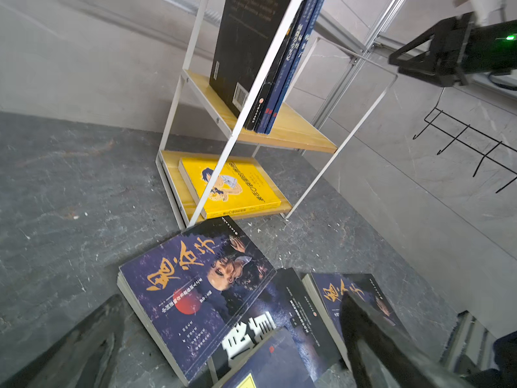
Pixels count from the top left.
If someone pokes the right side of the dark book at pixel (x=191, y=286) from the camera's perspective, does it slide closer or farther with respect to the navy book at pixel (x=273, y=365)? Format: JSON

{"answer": "farther"}

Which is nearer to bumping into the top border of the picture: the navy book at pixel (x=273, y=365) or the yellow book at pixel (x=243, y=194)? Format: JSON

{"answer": "the yellow book"}

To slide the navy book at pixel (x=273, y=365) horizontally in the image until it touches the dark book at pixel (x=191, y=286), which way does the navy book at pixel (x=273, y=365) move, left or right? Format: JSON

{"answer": "left"}

